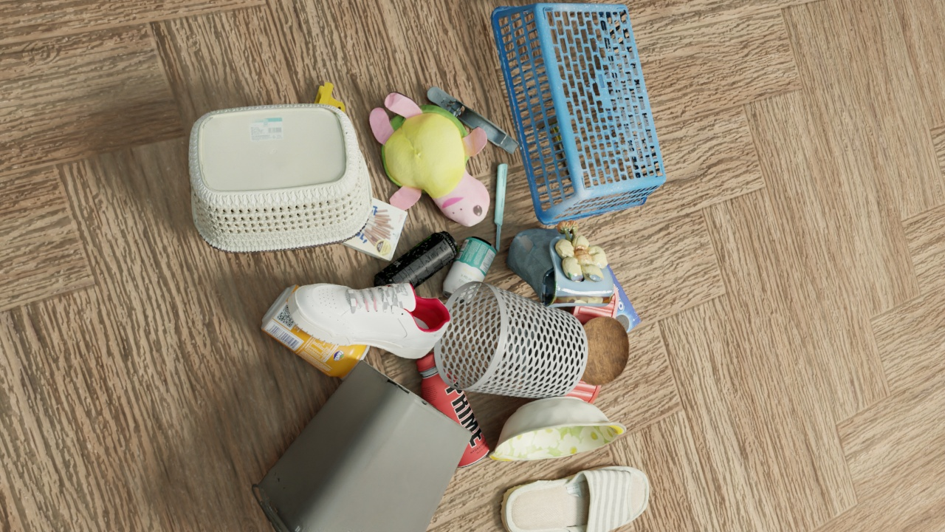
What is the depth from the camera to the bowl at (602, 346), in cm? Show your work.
Edges: (605, 316), (605, 384)
Actual size parallel to the image plane ≈ 10.8 cm
Size in the image = 384 - 316 = 68 px
Focal length ≈ 680 px
Depth = focal length · actual size / size in the image = 680 · 10.8 / 68 = 108.0 cm
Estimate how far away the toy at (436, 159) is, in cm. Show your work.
Edges: (403, 94), (403, 209)
Actual size parallel to the image plane ≈ 17.6 cm
Size in the image = 209 - 94 = 115 px
Depth = focal length · actual size / size in the image = 680 · 17.6 / 115 = 104.1 cm
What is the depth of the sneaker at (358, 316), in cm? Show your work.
Edges: (289, 296), (446, 328)
Actual size parallel to the image plane ≈ 22.3 cm
Size in the image = √((446 - 289)² + (328 - 296)²) = 160 px
Depth = focal length · actual size / size in the image = 680 · 22.3 / 160 = 94.8 cm
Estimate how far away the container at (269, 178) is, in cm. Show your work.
Edges: (189, 179), (370, 179)
Actual size parallel to the image plane ≈ 24.5 cm
Size in the image = 370 - 189 = 181 px
Depth = focal length · actual size / size in the image = 680 · 24.5 / 181 = 92.0 cm
